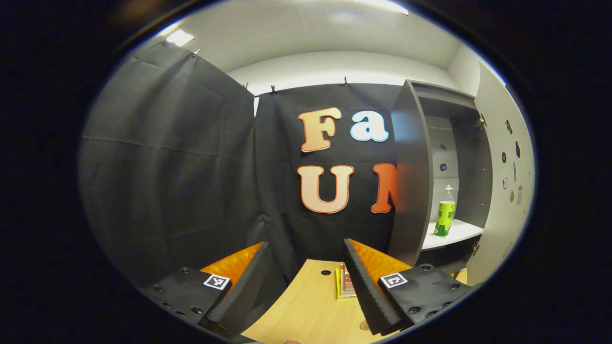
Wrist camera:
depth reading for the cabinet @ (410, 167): 0.48 m
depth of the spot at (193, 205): 0.49 m
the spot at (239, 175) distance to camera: 0.83 m
